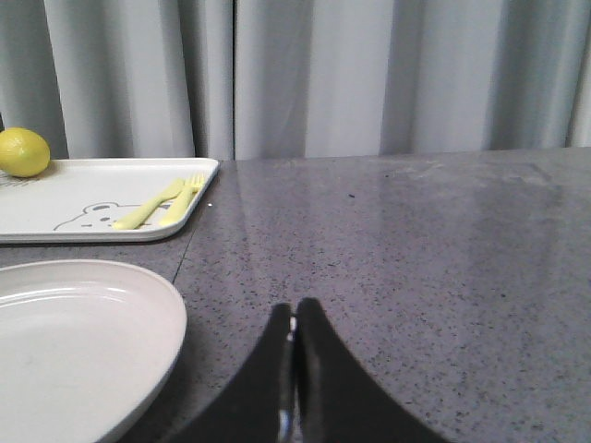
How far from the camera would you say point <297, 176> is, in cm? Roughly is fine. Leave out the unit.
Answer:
62
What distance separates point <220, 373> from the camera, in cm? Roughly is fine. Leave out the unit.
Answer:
26
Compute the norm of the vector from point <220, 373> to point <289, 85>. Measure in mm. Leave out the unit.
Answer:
524
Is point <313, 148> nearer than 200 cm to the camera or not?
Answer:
Yes.
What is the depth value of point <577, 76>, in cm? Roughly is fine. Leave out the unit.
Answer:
71
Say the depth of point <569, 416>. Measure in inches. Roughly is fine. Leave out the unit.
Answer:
9
